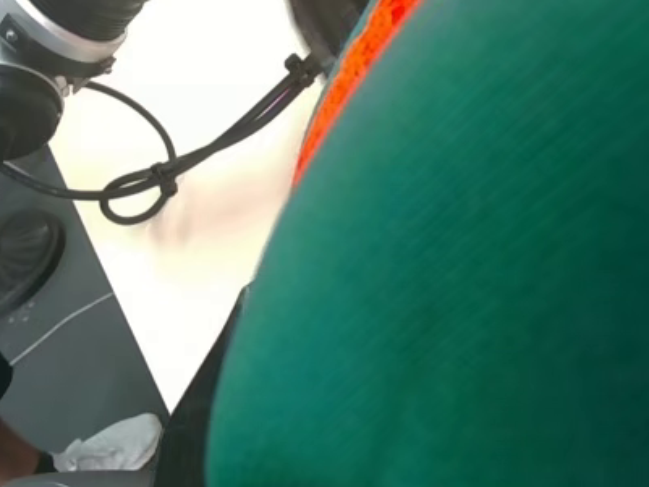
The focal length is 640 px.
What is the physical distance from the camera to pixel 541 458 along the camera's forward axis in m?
0.054

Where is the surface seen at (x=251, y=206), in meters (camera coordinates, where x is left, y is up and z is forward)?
(0.040, 0.021, 0.350)

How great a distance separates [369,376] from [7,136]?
26.2 centimetres

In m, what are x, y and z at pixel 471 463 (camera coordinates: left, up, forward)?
(-0.012, -0.018, 0.054)

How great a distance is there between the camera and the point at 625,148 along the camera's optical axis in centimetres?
4.8

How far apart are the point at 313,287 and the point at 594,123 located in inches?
1.00

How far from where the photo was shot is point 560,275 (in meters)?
0.050

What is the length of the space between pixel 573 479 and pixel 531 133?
0.029 meters

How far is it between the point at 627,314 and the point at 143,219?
1.136 feet

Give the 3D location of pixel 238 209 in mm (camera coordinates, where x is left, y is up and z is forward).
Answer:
(48, 19, 353)

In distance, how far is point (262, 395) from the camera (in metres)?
0.057

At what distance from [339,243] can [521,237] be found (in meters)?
0.015

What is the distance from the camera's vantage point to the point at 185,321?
31.2cm

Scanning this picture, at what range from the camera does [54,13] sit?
0.799 feet

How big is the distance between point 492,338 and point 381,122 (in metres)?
0.020

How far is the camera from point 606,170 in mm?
49

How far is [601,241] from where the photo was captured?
5.0cm

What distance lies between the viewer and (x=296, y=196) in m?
0.061
